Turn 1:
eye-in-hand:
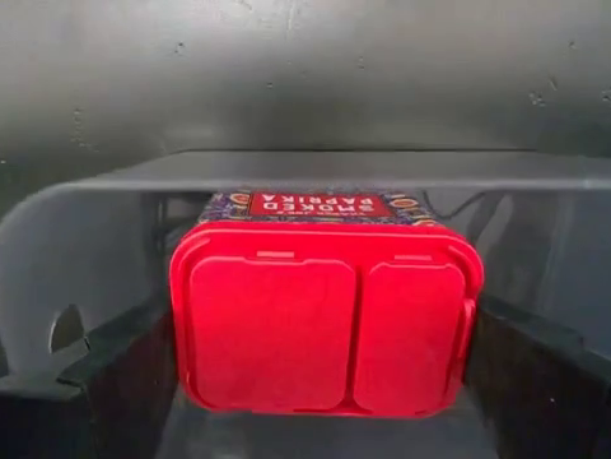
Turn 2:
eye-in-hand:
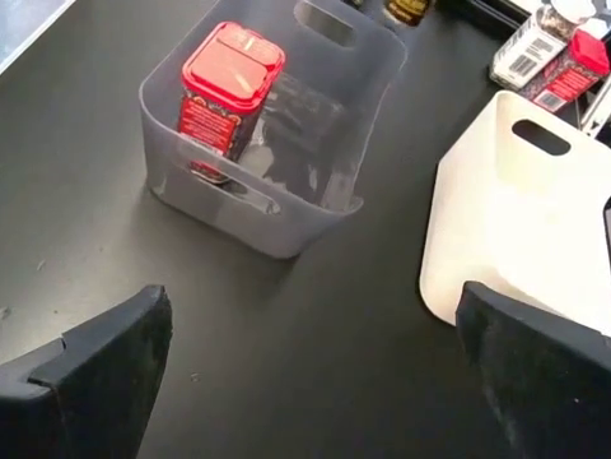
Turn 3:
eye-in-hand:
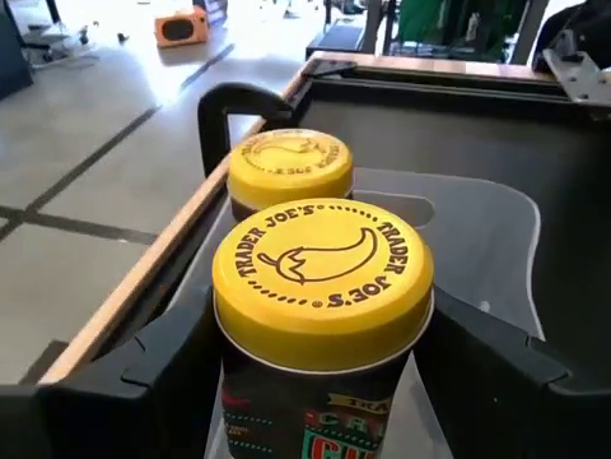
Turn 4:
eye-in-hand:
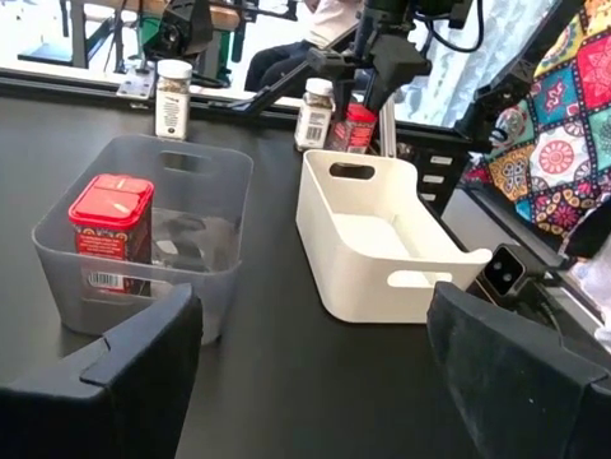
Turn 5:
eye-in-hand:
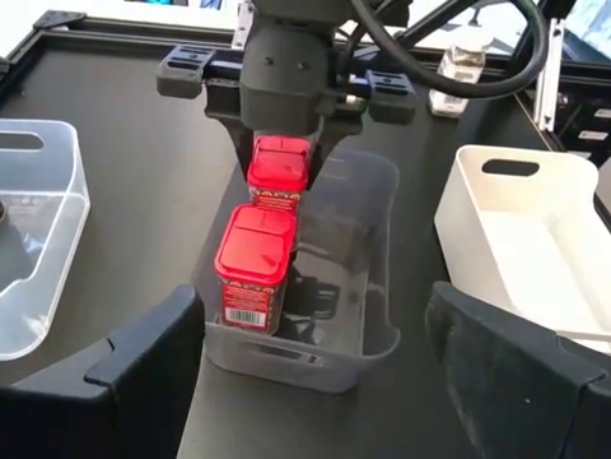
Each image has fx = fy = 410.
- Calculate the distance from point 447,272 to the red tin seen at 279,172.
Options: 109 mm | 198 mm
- 198 mm
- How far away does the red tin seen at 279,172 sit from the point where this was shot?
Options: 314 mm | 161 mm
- 314 mm
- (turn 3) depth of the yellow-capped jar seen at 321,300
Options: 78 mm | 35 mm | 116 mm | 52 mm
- 78 mm
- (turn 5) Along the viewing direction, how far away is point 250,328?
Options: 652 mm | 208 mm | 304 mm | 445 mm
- 304 mm
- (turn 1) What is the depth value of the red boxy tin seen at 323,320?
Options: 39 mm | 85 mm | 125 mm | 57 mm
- 85 mm
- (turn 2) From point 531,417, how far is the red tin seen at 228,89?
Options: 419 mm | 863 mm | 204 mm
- 204 mm
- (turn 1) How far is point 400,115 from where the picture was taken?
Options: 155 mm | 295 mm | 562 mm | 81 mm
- 155 mm
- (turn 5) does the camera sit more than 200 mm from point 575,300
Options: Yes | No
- Yes
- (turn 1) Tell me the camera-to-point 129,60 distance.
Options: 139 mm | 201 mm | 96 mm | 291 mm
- 139 mm
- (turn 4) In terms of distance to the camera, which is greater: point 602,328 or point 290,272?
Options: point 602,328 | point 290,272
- point 602,328
